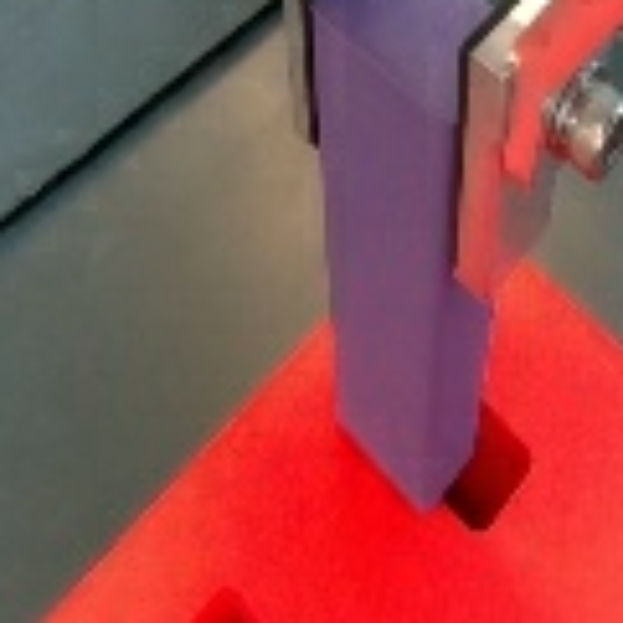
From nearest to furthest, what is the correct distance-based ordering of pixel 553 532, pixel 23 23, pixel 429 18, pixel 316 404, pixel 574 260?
1. pixel 429 18
2. pixel 553 532
3. pixel 316 404
4. pixel 574 260
5. pixel 23 23

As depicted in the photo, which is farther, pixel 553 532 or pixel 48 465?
pixel 48 465

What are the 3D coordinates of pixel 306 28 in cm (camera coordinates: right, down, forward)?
(-0.1, -3.6, 13.6)

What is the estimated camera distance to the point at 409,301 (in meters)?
0.152

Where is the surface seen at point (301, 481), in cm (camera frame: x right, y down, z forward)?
(-0.2, 3.2, 20.4)

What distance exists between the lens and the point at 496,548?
193 millimetres

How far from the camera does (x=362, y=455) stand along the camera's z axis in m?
0.206

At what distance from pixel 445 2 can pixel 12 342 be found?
0.685 ft

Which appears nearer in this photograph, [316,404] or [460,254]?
[460,254]

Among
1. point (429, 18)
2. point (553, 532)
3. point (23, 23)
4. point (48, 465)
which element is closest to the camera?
point (429, 18)

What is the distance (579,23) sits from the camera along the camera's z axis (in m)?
0.106

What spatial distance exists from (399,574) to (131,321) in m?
0.137

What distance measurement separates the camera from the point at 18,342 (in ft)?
0.950

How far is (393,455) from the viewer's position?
19.0 cm

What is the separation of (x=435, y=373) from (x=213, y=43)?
214mm

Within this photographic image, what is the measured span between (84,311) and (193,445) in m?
0.060

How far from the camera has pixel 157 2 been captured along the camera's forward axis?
0.334 m

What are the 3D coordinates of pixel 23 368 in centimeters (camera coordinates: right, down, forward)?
(-9.9, 1.5, 28.5)

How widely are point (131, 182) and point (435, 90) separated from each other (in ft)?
0.712

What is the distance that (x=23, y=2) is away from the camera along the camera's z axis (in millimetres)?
313

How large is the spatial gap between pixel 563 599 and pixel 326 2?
0.390 feet

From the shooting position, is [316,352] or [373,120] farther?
[316,352]

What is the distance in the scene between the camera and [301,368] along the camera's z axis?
22.0 centimetres
